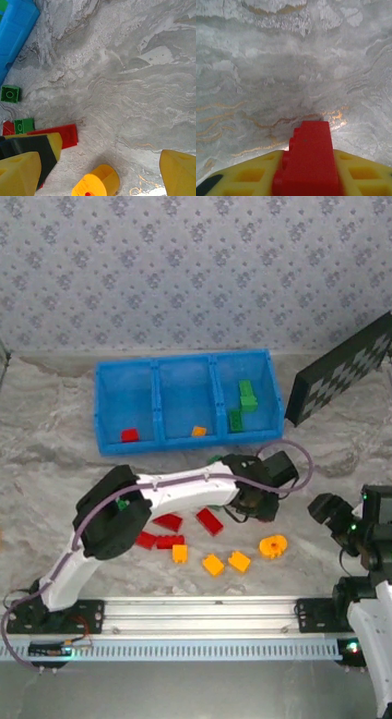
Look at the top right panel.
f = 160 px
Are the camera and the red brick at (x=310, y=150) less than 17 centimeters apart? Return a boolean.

True

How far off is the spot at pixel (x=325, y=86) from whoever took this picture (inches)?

Looks like 4.5 inches.

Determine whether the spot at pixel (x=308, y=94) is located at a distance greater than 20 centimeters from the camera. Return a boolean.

False

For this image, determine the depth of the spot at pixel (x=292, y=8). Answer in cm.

Roughly 10.2 centimeters.

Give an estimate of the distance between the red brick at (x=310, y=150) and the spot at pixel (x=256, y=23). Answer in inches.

About 3.2 inches apart.

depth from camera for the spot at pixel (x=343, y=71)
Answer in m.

The spot at pixel (x=343, y=71) sits about 0.113 meters away.

